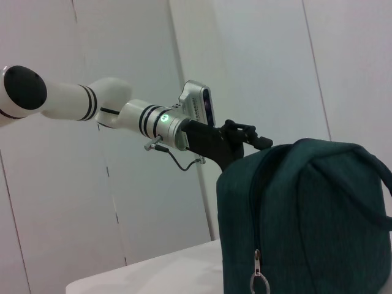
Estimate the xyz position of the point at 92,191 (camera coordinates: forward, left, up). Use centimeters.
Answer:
(140.8, 40.8, -16.6)

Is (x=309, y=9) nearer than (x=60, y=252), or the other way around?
(x=309, y=9)

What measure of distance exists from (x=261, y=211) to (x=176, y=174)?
1.12 meters

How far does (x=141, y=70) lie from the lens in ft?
4.60

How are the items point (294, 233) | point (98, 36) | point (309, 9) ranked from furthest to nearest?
point (98, 36) → point (309, 9) → point (294, 233)

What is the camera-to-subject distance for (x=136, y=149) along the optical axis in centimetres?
142.6

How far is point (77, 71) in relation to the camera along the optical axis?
1.38 meters

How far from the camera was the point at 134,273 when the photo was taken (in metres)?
0.71

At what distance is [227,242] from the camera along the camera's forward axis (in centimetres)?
37.2

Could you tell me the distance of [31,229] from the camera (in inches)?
53.80

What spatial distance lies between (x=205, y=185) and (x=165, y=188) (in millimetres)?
157

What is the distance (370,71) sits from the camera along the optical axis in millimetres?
615

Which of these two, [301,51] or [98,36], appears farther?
[98,36]

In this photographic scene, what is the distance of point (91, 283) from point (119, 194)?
2.430 feet

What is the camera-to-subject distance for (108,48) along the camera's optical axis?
1.39 meters

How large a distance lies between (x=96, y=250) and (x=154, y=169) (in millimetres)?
375

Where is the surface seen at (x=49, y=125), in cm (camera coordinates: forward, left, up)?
(137.1, 55.3, 8.2)
